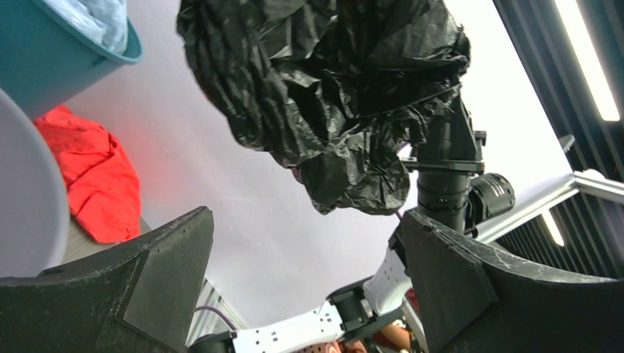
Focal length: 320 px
- Is the end effector offset to the right relative to the trash bin at x=33, y=194?
A) Yes
B) No
- A
- In the image, should the teal-green bin at x=55, y=62 move up or down to reach the trash bin at x=33, y=194?
A) down
B) up
- A
- Determine whether the teal-green bin at x=55, y=62 must move left or right to become horizontally centred in the image.
A) right
B) left
- A
